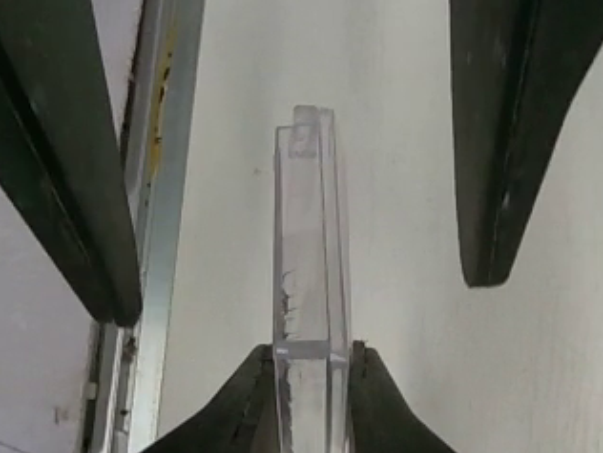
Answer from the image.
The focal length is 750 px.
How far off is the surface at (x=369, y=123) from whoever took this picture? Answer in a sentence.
The range from the camera to the surface at (x=369, y=123) is 35.3cm.
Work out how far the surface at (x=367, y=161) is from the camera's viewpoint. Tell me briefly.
The surface at (x=367, y=161) lies at roughly 34.9cm from the camera.
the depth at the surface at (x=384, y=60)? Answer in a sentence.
The distance from the camera to the surface at (x=384, y=60) is 36.0cm.
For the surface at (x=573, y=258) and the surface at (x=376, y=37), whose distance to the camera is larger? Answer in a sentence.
Of the surface at (x=573, y=258) and the surface at (x=376, y=37), the one farther from the camera is the surface at (x=376, y=37).
